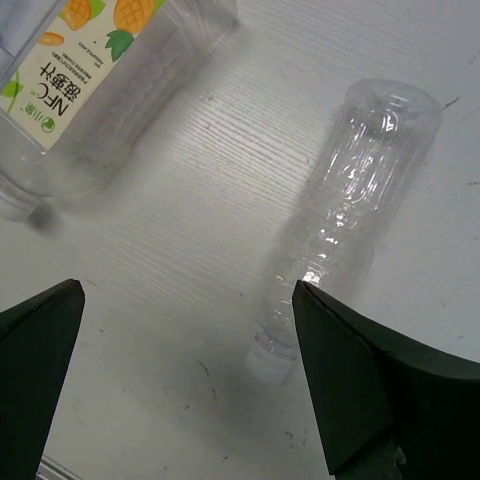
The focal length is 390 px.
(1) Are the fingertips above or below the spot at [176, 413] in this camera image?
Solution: In the camera image, the fingertips are above the spot at [176, 413].
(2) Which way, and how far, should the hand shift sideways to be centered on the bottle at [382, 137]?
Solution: From here, 137mm right.
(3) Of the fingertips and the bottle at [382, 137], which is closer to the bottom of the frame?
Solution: The fingertips are closer to the bottom edge than the bottle at [382, 137].
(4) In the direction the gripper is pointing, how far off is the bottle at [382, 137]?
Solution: About 164mm, forward only.
